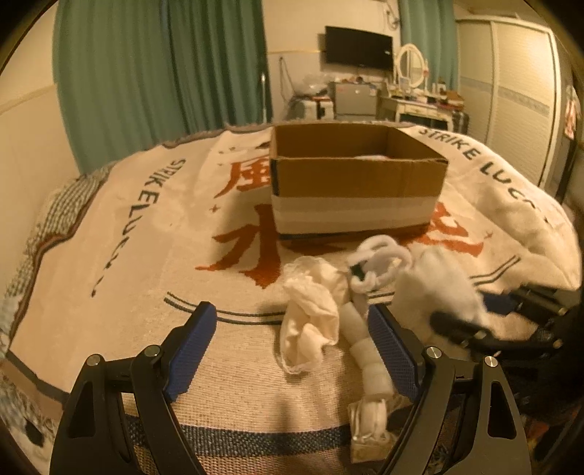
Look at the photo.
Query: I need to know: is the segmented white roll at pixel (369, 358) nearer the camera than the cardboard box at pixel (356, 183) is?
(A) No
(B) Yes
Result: (B)
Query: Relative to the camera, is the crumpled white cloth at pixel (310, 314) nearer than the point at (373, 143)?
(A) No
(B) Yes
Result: (B)
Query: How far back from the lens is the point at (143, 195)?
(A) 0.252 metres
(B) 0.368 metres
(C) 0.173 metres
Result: (B)
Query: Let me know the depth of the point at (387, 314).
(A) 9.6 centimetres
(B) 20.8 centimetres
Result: (A)
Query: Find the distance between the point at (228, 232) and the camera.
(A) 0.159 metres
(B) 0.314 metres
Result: (B)
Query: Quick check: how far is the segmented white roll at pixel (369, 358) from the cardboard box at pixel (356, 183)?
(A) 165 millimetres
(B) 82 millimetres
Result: (A)
